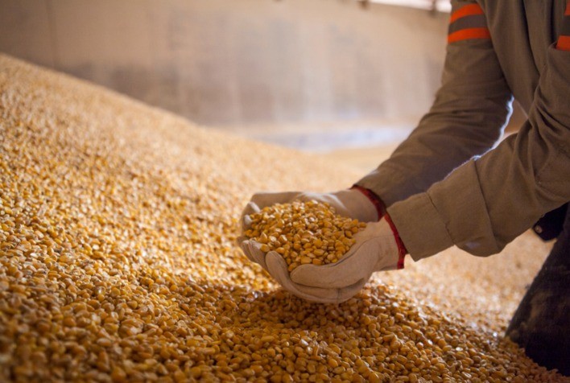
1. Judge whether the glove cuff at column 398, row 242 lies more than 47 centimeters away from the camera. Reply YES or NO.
YES
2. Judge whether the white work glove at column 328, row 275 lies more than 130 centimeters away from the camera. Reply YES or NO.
NO
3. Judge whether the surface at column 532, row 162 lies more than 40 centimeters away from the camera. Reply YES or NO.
YES
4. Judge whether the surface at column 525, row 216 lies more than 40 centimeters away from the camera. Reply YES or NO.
YES
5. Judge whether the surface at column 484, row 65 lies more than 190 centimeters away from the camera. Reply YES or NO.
NO
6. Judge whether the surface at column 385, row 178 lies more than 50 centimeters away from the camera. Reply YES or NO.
YES
